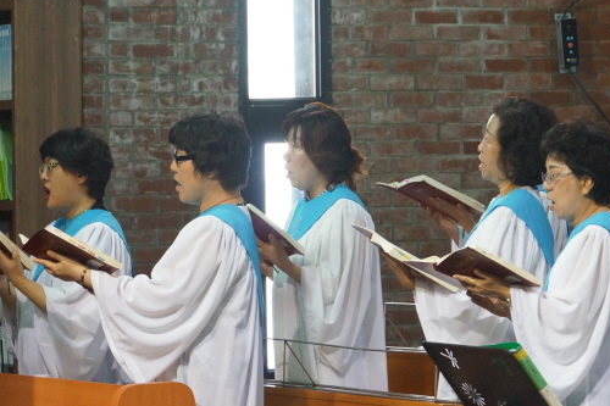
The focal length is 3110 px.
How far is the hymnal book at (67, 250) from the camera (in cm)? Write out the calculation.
Opposite edges: (23, 246), (121, 267)
Real size ≈ 27.1 cm
Size in the image = √((121 − 23)² + (267 − 246)²) = 100 px
Distance from the camera = focal length × real size / size in the image = 3110 × 27.1 / 100 = 842.8 cm
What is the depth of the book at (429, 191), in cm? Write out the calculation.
Opposite edges: (376, 183), (485, 207)
Real size ≈ 33.4 cm
Size in the image = √((485 − 376)² + (207 − 183)²) = 112 px
Distance from the camera = focal length × real size / size in the image = 3110 × 33.4 / 112 = 927.4 cm
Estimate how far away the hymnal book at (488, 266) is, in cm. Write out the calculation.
Opposite edges: (434, 265), (540, 280)
Real size ≈ 29.1 cm
Size in the image = √((540 − 434)² + (280 − 265)²) = 107 px
Distance from the camera = focal length × real size / size in the image = 3110 × 29.1 / 107 = 845.8 cm
